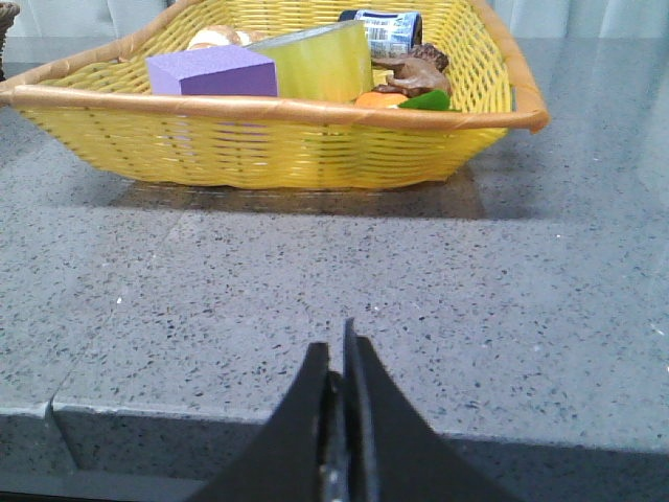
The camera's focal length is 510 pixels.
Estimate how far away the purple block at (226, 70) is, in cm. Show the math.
True size ≈ 7.8 cm
Edge pixels: (148, 69), (275, 71)
Apparent size = √((275 - 148)² + (71 - 69)²) = 127 px
Distance from the camera = focal length × true size / apparent size = 510 × 7.8 / 127 = 31.3 cm
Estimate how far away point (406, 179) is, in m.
0.305
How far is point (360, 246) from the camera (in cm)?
26.9
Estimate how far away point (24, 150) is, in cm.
38.5
